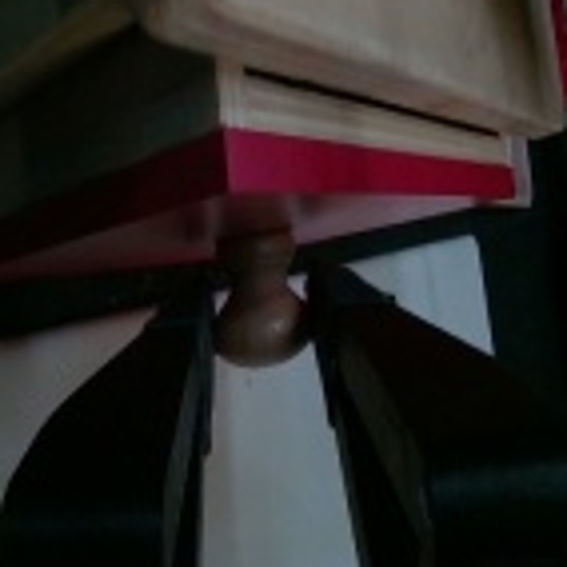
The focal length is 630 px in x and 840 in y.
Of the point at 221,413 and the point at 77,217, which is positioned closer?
the point at 77,217

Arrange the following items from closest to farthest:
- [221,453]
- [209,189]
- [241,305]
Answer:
[209,189] → [241,305] → [221,453]

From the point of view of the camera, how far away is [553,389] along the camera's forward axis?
1.594ft

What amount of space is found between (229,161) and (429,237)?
0.27 metres

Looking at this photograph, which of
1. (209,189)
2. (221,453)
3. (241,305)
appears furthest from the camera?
(221,453)

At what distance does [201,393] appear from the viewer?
116 mm

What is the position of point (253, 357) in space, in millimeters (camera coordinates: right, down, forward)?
(-6, 11, 128)

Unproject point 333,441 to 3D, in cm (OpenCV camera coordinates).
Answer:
(1.8, 4.2, 23.2)

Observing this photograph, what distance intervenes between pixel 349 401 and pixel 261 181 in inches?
1.82

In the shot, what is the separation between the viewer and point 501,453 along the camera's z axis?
78 millimetres

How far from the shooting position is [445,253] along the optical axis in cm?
34.7

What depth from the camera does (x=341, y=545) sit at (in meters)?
0.23

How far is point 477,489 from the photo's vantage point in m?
0.08

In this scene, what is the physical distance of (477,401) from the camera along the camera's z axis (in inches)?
3.41

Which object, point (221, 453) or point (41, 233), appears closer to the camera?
point (41, 233)

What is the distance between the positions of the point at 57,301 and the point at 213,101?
0.294ft

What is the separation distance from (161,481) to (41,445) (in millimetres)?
18

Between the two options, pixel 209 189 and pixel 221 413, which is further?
pixel 221 413

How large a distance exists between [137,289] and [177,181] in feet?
0.30

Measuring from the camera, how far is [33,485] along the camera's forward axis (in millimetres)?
75

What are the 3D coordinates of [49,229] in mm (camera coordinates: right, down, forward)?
(-39, -7, 101)

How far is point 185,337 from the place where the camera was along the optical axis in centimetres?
11.0

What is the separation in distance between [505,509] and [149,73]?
6.1 centimetres
